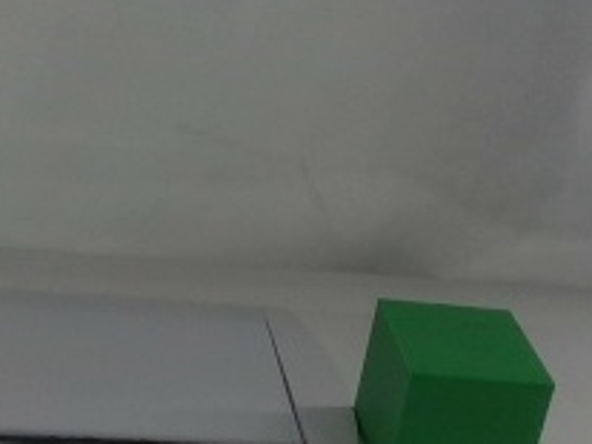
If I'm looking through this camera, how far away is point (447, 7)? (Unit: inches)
21.9
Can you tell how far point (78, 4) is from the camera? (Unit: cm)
52.5
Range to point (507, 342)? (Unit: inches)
18.0
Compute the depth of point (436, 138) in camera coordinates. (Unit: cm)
58.7
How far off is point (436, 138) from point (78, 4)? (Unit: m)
0.172
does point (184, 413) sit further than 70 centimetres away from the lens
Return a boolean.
False
